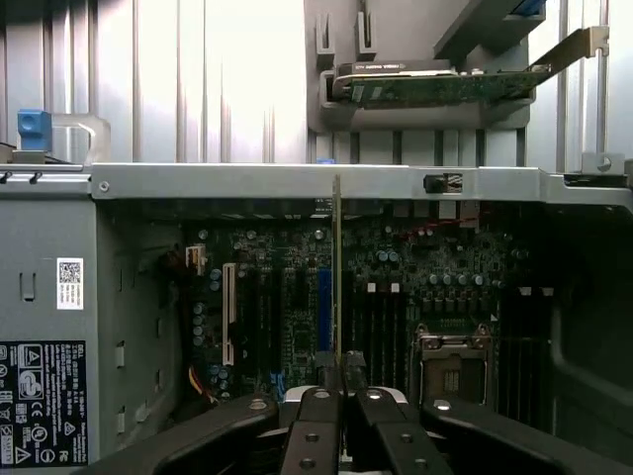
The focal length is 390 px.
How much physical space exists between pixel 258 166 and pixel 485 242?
24.3 cm

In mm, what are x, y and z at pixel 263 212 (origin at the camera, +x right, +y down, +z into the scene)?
(-32, -18, 239)

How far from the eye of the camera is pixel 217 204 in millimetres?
225

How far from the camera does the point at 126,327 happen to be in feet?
0.751

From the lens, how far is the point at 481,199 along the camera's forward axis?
7.71 inches

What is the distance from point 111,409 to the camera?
0.685 feet

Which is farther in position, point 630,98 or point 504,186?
point 630,98

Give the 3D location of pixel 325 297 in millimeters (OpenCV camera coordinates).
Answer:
(9, 48, 339)

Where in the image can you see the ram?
(337, 258)

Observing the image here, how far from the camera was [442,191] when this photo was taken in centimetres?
19.6

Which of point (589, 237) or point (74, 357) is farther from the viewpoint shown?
point (589, 237)

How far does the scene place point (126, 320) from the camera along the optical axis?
229mm

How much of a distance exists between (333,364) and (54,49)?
383mm

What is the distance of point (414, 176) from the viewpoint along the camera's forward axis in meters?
0.194

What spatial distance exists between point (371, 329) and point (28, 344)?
247 mm

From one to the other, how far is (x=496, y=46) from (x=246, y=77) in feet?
0.759

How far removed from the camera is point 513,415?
351 millimetres

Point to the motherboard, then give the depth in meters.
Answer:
[287,297], 0.343 meters

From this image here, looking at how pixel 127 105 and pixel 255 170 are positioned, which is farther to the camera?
pixel 127 105
